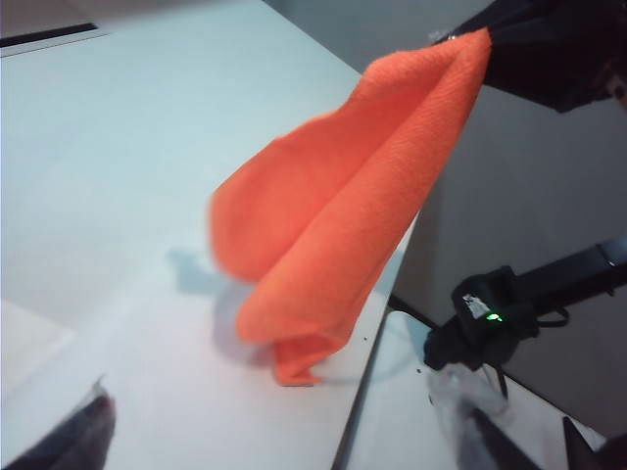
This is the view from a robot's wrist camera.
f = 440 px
Estimate the distance from the camera to the cloth seen at 333,216. (Unit: inches)
10.5 inches
Need depth of the spot at 340,21 from the camera. (Unit: inches)
45.3 inches
Report the depth value at the spot at 558,58. (Unit: inches)
8.8 inches
